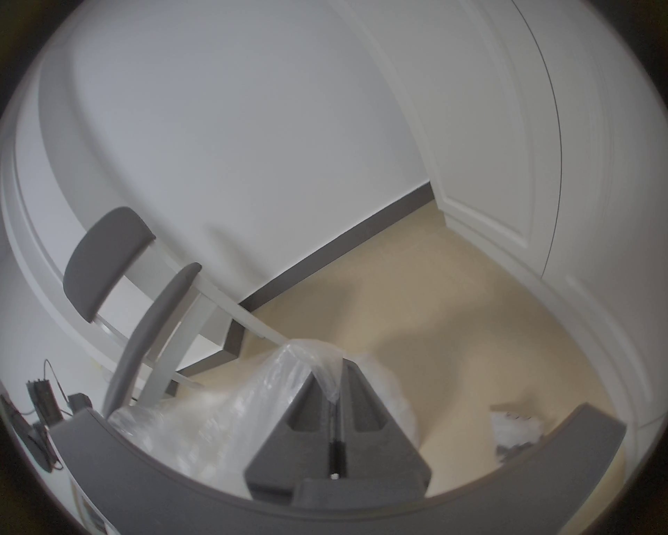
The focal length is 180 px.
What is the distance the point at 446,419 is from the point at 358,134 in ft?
2.805

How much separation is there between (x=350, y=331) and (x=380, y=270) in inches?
9.62

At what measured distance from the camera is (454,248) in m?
0.513

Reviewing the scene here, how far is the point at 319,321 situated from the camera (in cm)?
63.5

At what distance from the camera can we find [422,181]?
691mm

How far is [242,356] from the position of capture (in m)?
0.740

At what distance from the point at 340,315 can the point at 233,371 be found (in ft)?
1.940

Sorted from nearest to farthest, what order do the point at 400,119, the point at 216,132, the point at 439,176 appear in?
the point at 439,176
the point at 216,132
the point at 400,119

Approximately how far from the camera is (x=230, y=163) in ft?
1.817

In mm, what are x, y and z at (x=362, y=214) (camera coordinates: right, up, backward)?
(123, 228, -751)

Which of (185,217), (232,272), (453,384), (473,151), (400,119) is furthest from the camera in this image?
(232,272)

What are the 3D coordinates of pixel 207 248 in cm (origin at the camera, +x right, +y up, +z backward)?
(-58.9, 8.8, -72.6)

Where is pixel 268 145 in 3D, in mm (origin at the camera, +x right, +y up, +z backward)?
(-233, 437, -545)

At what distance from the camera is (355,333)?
52.0 cm

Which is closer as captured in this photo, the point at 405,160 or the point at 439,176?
the point at 439,176

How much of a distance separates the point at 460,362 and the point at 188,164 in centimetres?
105.0

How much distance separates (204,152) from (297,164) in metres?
0.367

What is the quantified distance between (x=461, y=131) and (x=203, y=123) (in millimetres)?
790

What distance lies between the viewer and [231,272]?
815 millimetres

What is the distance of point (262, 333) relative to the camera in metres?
0.386

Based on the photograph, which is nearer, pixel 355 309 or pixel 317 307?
pixel 355 309

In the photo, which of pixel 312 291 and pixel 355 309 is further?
pixel 312 291

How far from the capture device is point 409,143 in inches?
23.42
